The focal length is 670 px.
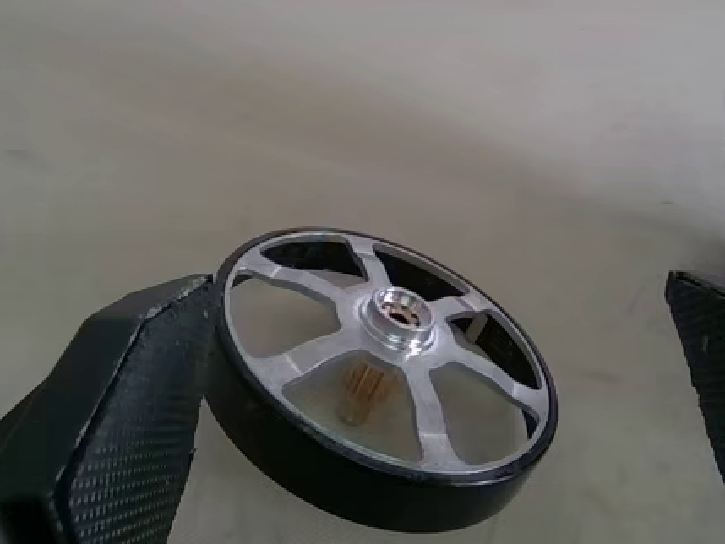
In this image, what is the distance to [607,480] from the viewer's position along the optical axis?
0.536ft

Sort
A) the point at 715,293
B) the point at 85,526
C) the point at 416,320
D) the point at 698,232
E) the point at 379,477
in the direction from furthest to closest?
the point at 698,232, the point at 416,320, the point at 379,477, the point at 715,293, the point at 85,526

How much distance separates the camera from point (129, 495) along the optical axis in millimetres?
70

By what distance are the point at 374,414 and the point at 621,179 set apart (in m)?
0.15

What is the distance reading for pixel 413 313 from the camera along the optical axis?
154 mm

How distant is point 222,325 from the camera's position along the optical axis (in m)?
0.13

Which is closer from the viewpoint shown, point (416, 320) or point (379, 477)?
point (379, 477)

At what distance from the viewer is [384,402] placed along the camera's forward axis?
168 mm

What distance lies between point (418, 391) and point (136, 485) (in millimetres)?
75

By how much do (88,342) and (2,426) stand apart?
0.01 m

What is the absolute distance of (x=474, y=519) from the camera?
5.16 inches

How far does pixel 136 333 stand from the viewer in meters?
0.07

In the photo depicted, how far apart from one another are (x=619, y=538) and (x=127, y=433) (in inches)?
4.98

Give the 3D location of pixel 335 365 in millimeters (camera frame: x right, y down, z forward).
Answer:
(-5, 19, 138)

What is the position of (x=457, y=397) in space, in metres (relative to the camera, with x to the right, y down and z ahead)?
(0.024, 0.032, 0.172)

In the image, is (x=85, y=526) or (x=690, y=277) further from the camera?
(x=690, y=277)

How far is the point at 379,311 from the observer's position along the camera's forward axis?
0.15 m
